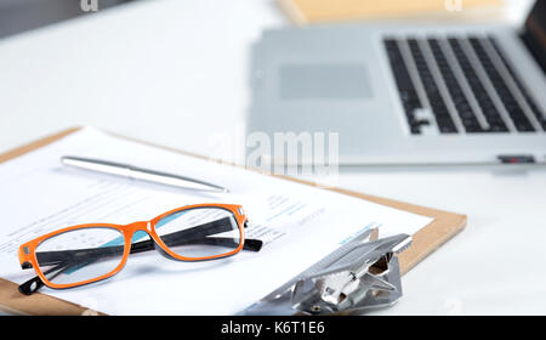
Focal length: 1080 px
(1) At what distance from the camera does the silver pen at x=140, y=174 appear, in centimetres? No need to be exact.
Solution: Roughly 75 centimetres.
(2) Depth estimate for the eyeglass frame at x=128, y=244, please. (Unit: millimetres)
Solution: Roughly 637 millimetres.
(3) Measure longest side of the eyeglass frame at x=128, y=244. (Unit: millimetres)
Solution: Roughly 132 millimetres.
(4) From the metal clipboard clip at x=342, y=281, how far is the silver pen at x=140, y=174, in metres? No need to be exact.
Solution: Roughly 0.21 metres.
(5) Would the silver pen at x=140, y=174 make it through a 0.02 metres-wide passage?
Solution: Yes.
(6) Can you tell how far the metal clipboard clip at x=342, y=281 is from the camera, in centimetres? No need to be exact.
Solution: Roughly 59 centimetres.
